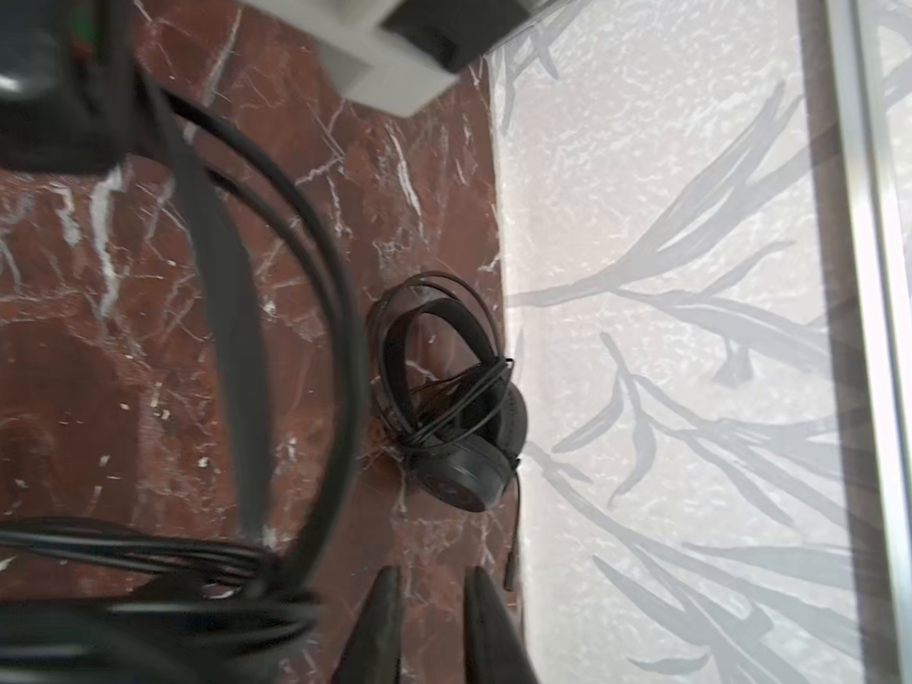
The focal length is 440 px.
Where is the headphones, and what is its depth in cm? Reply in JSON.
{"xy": [459, 430], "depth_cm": 42.3}
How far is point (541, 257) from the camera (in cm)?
64.4
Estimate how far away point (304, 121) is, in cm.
41.3
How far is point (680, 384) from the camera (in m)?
0.52
